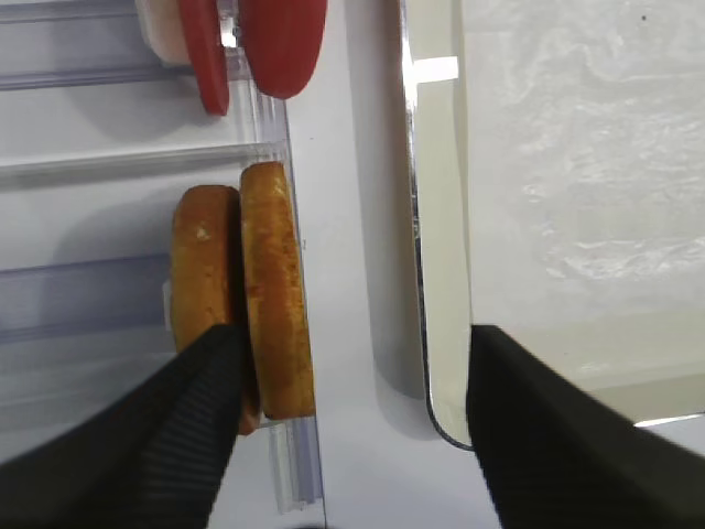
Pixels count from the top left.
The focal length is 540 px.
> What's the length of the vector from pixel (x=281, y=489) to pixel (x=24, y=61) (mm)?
242mm
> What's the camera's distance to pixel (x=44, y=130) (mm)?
246mm
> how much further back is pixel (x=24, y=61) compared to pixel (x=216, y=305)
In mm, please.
73mm
